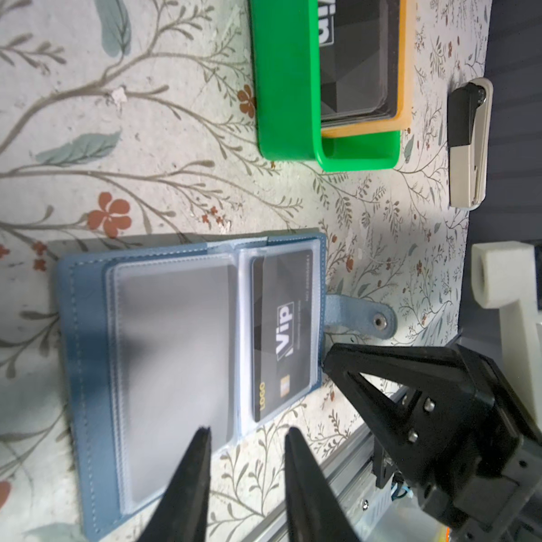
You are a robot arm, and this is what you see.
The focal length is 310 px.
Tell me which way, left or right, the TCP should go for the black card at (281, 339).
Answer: right
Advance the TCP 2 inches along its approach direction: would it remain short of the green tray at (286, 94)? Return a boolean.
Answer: True
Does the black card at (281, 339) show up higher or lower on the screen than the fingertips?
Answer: Higher
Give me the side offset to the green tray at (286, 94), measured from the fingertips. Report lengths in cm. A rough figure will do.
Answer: right: 2
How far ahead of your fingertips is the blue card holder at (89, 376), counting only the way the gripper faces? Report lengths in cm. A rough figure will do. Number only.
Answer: 2
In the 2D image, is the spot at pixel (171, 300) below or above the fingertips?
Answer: Above
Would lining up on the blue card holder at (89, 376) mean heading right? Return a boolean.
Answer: False
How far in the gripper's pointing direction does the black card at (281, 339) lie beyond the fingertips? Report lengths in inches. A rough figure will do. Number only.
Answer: 3
